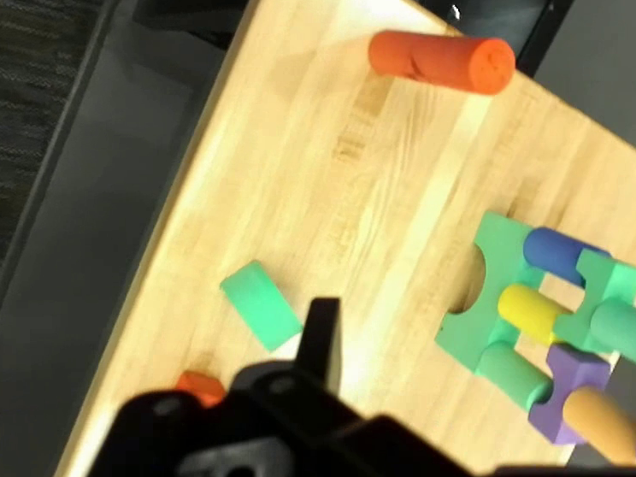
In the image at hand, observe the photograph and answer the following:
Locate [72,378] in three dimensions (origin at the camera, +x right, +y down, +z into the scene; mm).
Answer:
(-562, 325, 1532)

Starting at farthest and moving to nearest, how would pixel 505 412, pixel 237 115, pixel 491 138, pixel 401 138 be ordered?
pixel 505 412
pixel 491 138
pixel 401 138
pixel 237 115

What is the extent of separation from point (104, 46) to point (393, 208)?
981mm

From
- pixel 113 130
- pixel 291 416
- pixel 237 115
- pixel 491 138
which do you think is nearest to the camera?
pixel 291 416

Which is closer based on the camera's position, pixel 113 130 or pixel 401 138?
pixel 401 138

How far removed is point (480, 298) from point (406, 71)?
0.808 ft

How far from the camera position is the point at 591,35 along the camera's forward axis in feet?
5.998

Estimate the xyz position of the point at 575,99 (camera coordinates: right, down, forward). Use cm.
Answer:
(81.2, -44.0, 190.2)

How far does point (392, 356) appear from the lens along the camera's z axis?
2.095ft

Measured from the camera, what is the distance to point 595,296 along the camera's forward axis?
0.471m

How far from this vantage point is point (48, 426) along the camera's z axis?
1545mm

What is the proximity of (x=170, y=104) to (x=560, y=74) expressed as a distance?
113.7cm

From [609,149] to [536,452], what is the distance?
0.390m

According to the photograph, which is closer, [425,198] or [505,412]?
[425,198]

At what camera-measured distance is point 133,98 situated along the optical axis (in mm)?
1398

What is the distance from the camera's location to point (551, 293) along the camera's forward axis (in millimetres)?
685

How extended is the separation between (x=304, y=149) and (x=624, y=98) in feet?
5.828

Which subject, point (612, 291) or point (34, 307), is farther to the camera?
point (34, 307)

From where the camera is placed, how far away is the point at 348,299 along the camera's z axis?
59.9cm

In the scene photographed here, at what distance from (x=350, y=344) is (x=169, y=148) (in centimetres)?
95.9

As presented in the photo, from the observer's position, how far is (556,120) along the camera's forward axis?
643 mm

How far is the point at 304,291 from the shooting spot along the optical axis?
0.579 m

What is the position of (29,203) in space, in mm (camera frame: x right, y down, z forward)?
(-588, -72, 1385)
